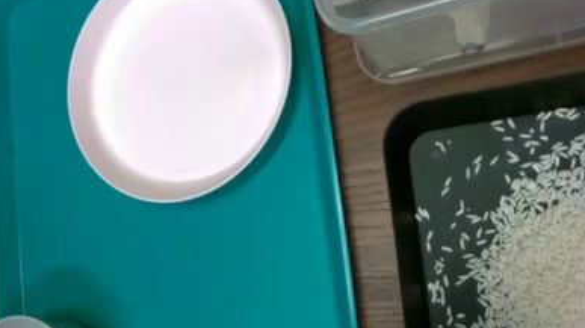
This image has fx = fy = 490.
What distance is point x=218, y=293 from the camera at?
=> 34 cm.
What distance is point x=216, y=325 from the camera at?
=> 34 cm.
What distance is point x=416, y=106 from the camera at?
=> 30 cm.
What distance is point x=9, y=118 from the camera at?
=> 43 cm.
